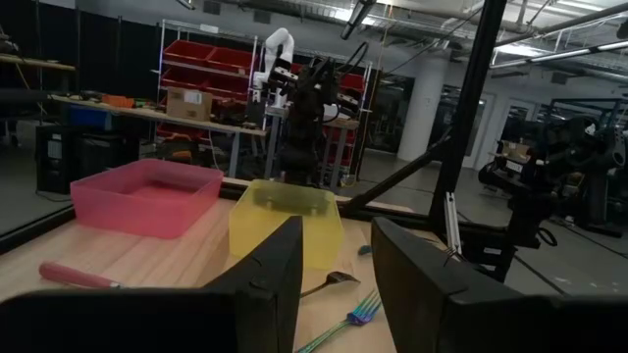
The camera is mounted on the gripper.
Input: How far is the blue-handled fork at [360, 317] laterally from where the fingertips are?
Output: 4.6 centimeters right
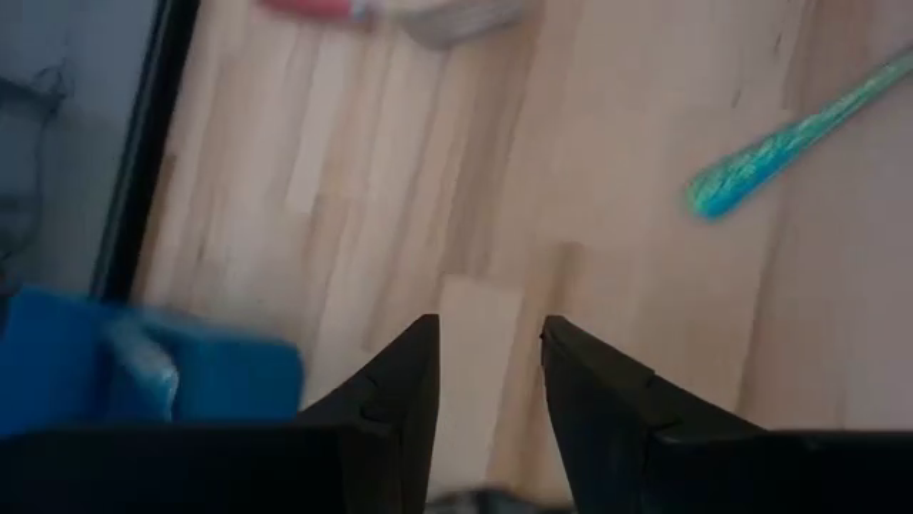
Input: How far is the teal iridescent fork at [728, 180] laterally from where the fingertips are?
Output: 9.9 centimeters right
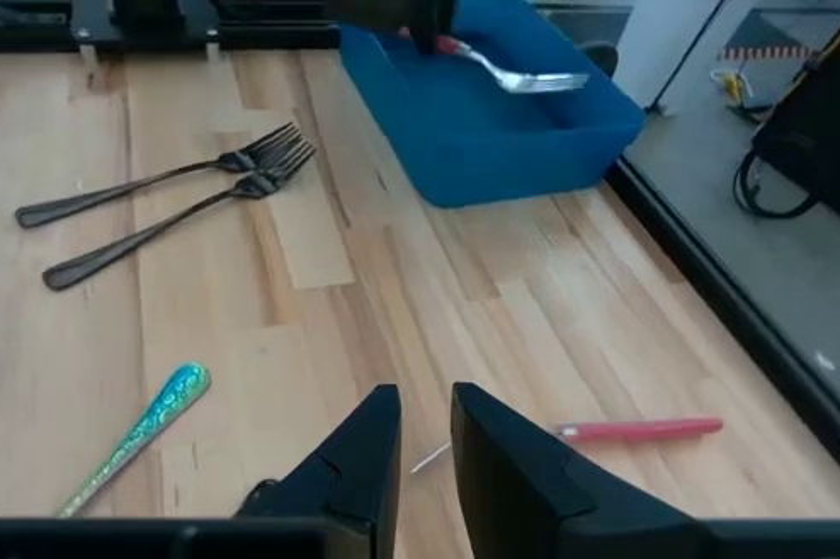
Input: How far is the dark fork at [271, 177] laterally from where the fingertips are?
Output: 9.3 centimeters left
